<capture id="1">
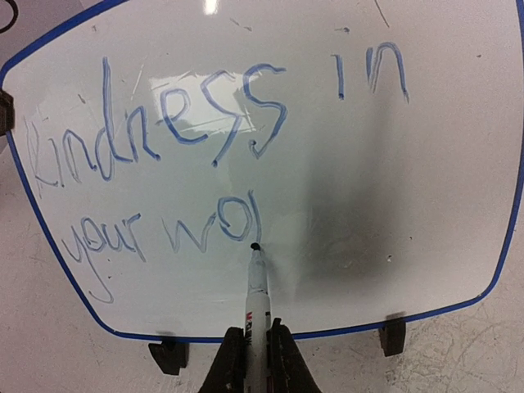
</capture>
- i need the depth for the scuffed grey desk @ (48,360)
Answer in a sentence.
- The camera is 203mm from the scuffed grey desk @ (48,360).
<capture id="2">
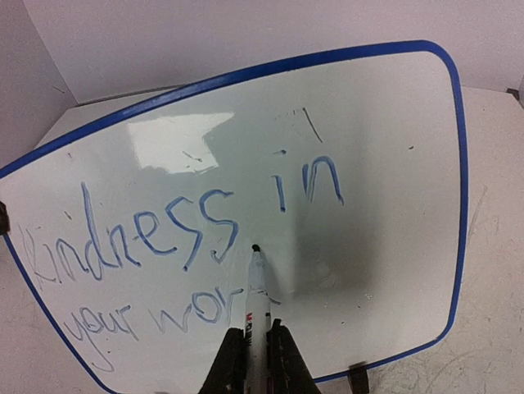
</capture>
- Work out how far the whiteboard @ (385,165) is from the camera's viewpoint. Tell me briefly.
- Somewhere near 131mm.
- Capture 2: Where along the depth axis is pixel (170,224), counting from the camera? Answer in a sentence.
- Its depth is about 140mm.
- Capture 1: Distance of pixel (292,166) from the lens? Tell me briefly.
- Around 123mm.
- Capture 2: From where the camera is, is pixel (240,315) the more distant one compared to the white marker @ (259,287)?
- Yep.
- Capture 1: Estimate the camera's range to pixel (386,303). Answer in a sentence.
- Pixel (386,303) sits about 152mm away.
